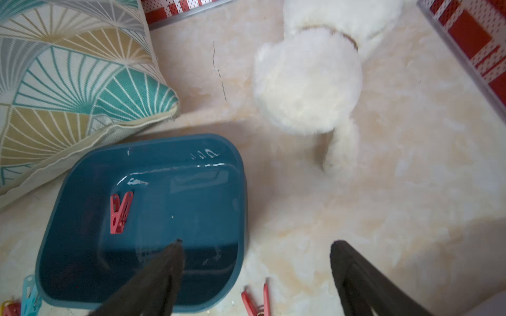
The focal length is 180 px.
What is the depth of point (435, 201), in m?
0.204
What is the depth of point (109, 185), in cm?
27.8
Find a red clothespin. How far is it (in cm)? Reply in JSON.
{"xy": [118, 210], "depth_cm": 26.9}
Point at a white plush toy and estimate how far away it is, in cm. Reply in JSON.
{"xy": [308, 69], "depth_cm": 17.3}
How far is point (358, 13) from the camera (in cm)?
19.2
